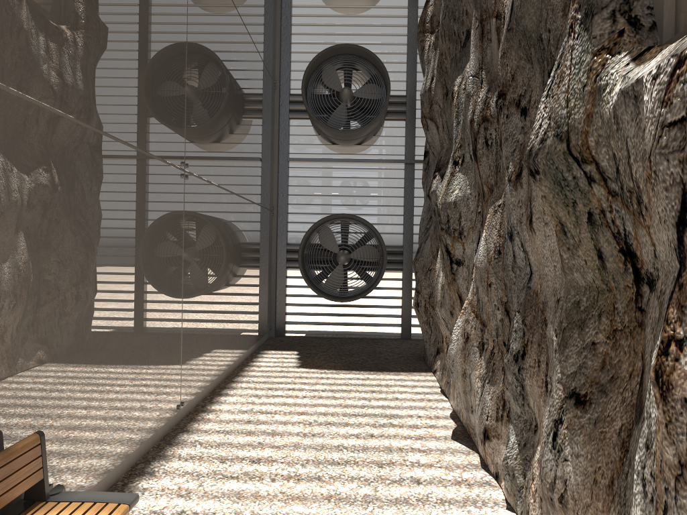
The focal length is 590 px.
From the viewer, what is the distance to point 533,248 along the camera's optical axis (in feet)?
12.7

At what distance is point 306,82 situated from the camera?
35.9 feet

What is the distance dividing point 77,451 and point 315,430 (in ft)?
8.30

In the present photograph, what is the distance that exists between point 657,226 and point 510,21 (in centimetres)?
261

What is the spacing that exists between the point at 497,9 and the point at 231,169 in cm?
430

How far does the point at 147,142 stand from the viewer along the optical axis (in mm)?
4887

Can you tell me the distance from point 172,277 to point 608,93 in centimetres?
427

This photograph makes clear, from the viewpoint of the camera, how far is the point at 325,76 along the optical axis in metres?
11.2

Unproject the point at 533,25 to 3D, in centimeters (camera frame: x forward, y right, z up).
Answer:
(380, 121, 149)

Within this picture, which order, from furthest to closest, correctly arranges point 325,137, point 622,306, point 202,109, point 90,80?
point 325,137 → point 202,109 → point 90,80 → point 622,306

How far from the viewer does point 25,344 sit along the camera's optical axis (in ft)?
10.3

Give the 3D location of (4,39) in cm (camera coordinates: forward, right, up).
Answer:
(291, -166, 106)

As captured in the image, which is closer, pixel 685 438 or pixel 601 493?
pixel 685 438

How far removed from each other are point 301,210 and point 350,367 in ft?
14.0

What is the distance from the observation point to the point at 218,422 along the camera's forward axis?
19.8 feet

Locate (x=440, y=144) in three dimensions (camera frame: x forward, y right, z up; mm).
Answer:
(8602, 1402, 1634)

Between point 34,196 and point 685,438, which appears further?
point 34,196

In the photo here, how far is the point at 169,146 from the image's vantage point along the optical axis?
544 centimetres

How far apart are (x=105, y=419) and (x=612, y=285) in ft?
11.1

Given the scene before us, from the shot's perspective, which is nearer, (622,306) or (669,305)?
(669,305)

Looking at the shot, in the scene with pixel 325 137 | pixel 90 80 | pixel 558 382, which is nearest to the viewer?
pixel 558 382

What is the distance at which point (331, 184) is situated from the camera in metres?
12.2

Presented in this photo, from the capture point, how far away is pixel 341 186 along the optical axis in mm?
11977
